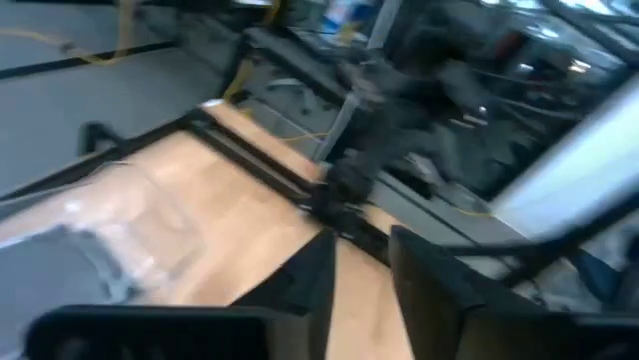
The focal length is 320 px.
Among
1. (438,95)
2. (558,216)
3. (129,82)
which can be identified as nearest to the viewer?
(438,95)

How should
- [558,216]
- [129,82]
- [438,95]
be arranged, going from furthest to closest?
[558,216] → [129,82] → [438,95]

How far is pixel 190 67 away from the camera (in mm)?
2768

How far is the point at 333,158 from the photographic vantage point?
0.990 m

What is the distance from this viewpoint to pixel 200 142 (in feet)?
2.320

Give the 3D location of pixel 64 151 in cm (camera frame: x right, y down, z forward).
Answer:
(-128.2, -16.1, 159.0)

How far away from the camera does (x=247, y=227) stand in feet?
1.969

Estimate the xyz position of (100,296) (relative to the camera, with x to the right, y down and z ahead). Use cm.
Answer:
(-27.7, 14.0, 39.9)

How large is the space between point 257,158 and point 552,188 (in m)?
3.518

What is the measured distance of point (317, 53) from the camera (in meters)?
1.054

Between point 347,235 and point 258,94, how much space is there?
246.3 cm

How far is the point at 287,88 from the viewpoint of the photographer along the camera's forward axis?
3186 mm

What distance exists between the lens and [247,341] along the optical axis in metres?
0.036

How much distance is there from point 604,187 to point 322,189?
348.7 cm

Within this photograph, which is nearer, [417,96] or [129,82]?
[417,96]

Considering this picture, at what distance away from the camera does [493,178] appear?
3.545 metres

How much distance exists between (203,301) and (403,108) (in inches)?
14.78

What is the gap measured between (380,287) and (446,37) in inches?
18.70

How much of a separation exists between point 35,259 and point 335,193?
481mm

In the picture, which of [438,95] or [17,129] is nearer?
[438,95]

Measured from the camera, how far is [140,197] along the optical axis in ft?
1.746

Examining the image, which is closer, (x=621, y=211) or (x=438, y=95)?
(x=438, y=95)

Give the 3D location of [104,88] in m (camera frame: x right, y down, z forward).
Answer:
(-1.403, -0.613, 2.060)
